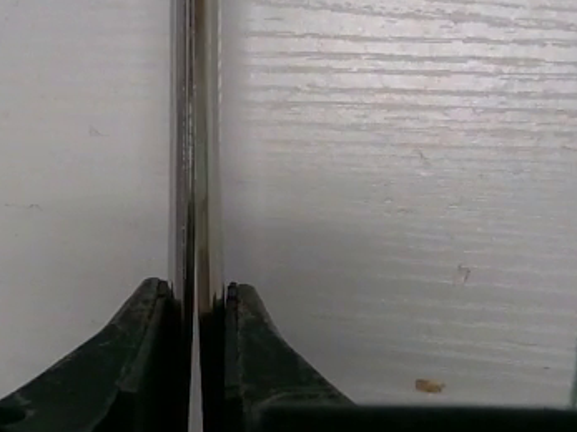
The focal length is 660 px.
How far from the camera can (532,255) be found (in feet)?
0.53

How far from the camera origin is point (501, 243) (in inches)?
6.31

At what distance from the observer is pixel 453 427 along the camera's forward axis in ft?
0.11

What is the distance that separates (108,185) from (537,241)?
0.346ft

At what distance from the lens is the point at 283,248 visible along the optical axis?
6.42 inches

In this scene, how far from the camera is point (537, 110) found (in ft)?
0.52

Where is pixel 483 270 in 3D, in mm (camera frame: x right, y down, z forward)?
(46, 13, 161)

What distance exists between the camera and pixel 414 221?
161 mm

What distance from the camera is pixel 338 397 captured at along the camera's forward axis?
0.08m

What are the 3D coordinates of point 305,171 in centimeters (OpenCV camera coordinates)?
(0.4, -1.1, 16.1)

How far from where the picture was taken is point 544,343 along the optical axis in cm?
16.1

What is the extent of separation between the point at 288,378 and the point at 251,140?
8.3 cm

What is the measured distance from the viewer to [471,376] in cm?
16.3

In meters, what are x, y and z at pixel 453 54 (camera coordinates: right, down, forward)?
(0.038, -0.038, 0.157)

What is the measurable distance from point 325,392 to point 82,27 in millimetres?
119

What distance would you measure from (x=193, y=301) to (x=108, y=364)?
72 mm

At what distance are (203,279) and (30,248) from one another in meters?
0.05

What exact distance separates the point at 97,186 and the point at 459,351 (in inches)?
3.90
